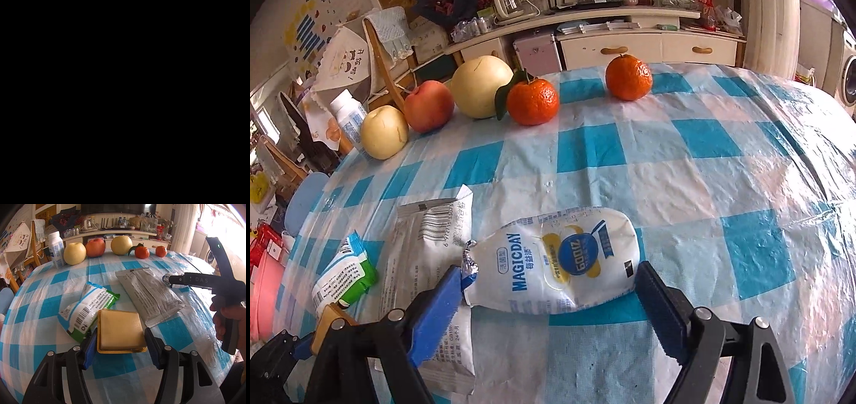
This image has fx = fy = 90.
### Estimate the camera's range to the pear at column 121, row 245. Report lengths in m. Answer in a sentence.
Looking through the camera, the pear at column 121, row 245 is about 0.282 m away.

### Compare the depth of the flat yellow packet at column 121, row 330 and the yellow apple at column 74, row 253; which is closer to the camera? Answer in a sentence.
Of the flat yellow packet at column 121, row 330 and the yellow apple at column 74, row 253, the camera is closer to the flat yellow packet.

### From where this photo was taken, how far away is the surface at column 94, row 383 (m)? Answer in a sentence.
The camera is separated from the surface at column 94, row 383 by 0.085 m.

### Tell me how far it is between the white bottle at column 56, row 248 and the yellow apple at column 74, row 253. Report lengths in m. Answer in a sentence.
distance from the white bottle at column 56, row 248 to the yellow apple at column 74, row 253 is roughly 0.075 m

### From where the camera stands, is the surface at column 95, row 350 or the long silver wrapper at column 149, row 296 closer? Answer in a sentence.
Looking at the surface at column 95, row 350 and the long silver wrapper at column 149, row 296, what sits nearer the lens is the surface at column 95, row 350.

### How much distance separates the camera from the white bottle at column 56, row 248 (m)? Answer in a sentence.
The depth at the white bottle at column 56, row 248 is 0.204 m.

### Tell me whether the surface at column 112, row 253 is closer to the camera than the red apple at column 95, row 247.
No

